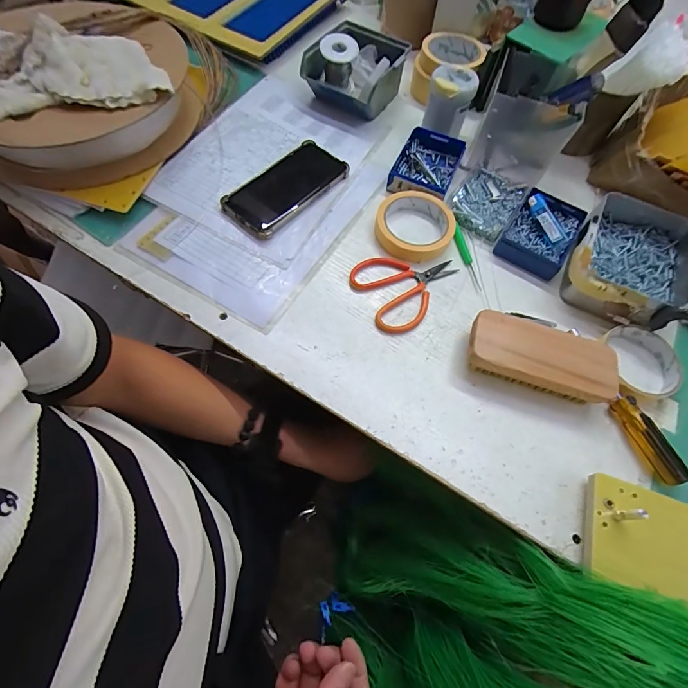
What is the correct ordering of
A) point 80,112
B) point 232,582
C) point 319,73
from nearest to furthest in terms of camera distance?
1. point 232,582
2. point 80,112
3. point 319,73

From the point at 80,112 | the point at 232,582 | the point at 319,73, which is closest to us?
the point at 232,582

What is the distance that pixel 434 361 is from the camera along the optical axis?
1.318 ft

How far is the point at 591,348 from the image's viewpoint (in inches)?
14.78

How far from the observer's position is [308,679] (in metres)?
0.334

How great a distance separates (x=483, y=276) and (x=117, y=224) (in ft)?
1.495

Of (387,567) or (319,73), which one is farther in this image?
(319,73)

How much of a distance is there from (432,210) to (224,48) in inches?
18.87

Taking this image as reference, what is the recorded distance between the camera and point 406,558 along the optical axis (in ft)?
1.344

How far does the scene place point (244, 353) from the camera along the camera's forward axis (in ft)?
1.284

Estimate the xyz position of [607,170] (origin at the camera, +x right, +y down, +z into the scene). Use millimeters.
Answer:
(363, -239, 515)

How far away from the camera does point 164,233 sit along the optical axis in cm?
45.5

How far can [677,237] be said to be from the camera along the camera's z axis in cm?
46.1

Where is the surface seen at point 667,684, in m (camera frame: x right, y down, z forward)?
(0.212, 0.223, 0.246)

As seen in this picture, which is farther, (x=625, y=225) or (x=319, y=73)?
(x=319, y=73)

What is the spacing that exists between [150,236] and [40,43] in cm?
24.1

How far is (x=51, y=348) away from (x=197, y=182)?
32.6 centimetres

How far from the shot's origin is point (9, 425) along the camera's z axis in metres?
0.194

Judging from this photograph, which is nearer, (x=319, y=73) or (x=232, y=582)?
(x=232, y=582)

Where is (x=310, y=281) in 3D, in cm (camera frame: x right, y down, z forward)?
(-3.9, -7.3, 43.6)

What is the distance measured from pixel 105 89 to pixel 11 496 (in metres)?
0.472

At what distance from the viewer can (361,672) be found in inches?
12.51

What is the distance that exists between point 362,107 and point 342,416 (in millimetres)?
452
